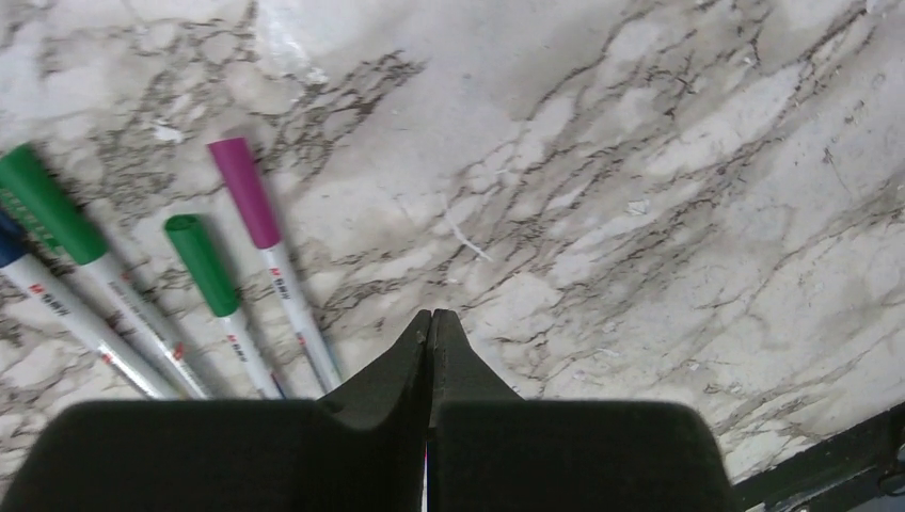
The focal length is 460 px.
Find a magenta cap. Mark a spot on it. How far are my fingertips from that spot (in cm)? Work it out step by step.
Where the fingertips would meet: pixel (434, 319), depth ≈ 14.9 cm
Magenta cap: pixel (231, 152), depth ≈ 15.7 cm
Forward = object depth − fingertip depth = 15.7 − 14.9 = 0.8 cm
Right of the fingertips ≈ -7.0 cm
Down from the fingertips ≈ -5.6 cm
Distance = √(forward² + right² + down²) = √(0.8² + (-7.0)² + (-5.6)²) = 9.0 cm
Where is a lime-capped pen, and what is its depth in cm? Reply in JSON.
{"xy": [35, 197], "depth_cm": 15.1}
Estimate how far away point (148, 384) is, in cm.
19.6
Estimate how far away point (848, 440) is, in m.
0.355
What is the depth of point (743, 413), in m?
0.309
